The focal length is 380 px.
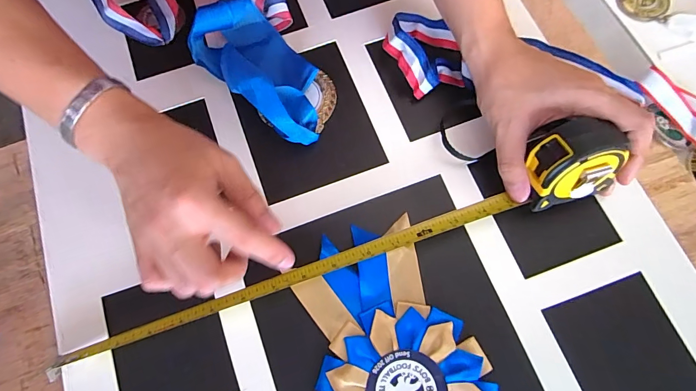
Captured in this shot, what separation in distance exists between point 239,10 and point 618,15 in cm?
37.8

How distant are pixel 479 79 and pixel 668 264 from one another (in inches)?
8.43

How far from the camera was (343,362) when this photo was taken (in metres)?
0.29

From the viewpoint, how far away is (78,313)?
29.5 cm

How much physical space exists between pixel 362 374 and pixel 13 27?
0.34m

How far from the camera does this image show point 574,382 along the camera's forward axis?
28.7 centimetres

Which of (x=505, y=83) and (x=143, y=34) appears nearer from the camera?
(x=505, y=83)

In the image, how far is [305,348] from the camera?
0.960ft

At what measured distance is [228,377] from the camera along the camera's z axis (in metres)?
0.29

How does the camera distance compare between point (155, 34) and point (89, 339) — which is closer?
point (89, 339)

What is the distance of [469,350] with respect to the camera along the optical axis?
0.952 ft

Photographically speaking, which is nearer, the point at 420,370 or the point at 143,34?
the point at 420,370

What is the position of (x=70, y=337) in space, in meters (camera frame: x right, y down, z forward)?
(-0.221, 0.113, 0.290)

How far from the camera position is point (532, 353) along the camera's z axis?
0.29 metres

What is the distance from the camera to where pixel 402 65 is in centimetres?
34.6

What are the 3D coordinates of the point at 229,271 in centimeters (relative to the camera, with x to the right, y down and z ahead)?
(-7.8, 5.0, 24.5)

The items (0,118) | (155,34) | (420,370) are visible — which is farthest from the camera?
(0,118)

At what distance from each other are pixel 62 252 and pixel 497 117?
37.7cm

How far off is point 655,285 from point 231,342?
1.124 feet

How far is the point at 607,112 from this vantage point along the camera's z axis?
10.96 inches

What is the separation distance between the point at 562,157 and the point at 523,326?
134 mm

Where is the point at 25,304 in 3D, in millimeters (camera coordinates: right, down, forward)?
(-267, 91, 301)

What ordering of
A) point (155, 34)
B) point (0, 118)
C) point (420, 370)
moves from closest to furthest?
1. point (420, 370)
2. point (155, 34)
3. point (0, 118)
